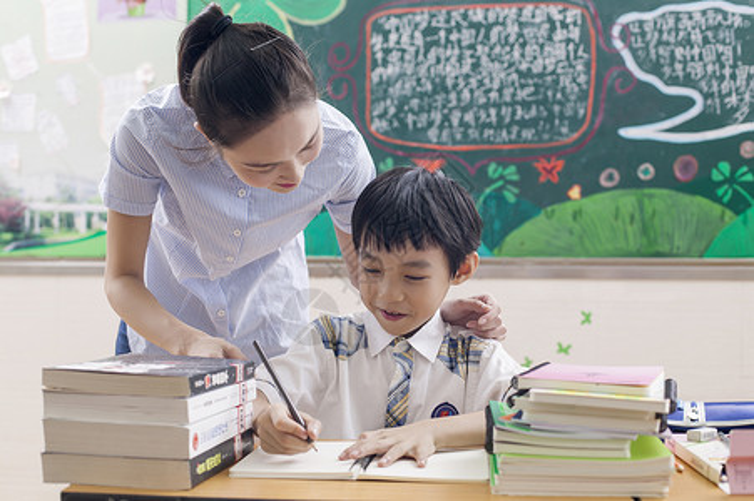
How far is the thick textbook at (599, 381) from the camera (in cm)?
97.7
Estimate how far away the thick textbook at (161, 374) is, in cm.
99.9
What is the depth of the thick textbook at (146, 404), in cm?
99.8
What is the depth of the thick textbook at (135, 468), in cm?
99.2
